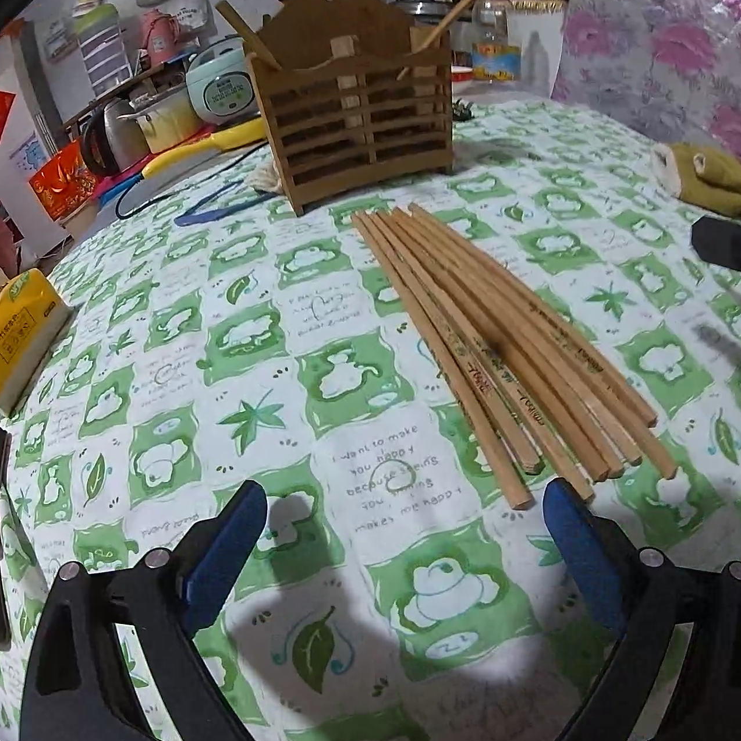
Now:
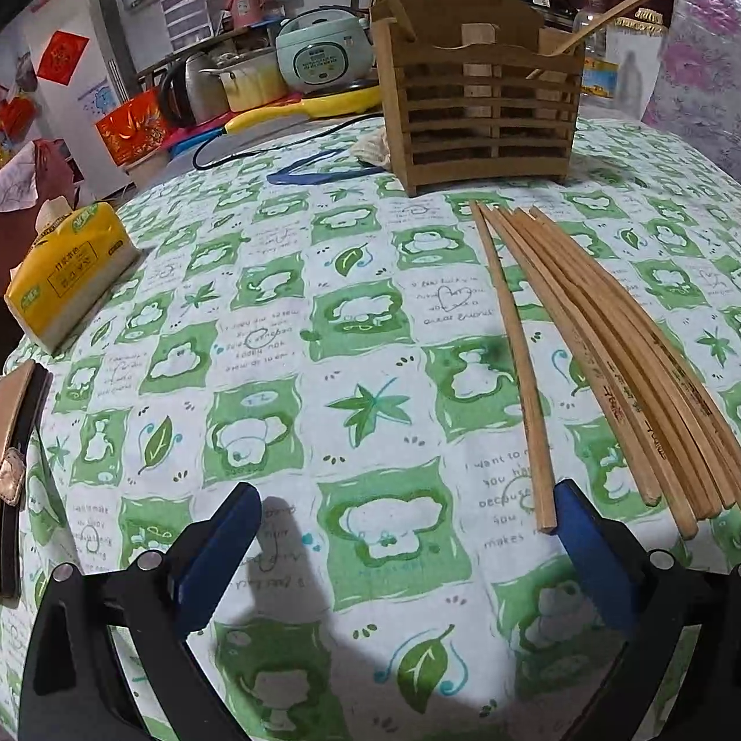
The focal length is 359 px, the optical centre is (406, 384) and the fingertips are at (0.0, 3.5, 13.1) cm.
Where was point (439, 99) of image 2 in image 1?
[313, 118]
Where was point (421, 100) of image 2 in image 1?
[295, 123]
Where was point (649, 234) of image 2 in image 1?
[537, 205]
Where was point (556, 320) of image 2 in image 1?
[424, 307]
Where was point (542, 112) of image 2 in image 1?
[421, 108]
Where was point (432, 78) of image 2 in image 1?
[303, 100]
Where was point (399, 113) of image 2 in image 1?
[273, 140]
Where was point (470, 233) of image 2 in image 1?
[347, 241]
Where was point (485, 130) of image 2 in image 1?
[360, 138]
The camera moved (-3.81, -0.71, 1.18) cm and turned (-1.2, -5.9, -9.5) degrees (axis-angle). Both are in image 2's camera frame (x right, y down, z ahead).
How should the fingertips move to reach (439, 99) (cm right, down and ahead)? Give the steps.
In image 1: (313, 118)
Lens distortion: too large to triangulate
Depth ≈ 18.0 cm
Right of the camera ≈ 2.1 cm
Down from the camera ≈ -18.7 cm
From the fingertips = (right, down, depth) − fingertips = (2.1, -18.7, 18.0) − (0.0, 3.5, 13.1) = (2.1, -22.2, 4.9) cm
If I closed now, would that point be between the fingertips? no
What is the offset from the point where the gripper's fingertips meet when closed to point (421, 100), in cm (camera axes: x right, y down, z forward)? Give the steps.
In image 1: (295, 123)
Lens distortion: too large to triangulate
Depth ≈ 17.9 cm
Right of the camera ≈ 1.0 cm
Down from the camera ≈ -18.5 cm
From the fingertips = (right, down, depth) − fingertips = (1.0, -18.5, 17.9) − (0.0, 3.5, 13.1) = (1.0, -22.0, 4.8) cm
If I closed now, would that point be between the fingertips? no
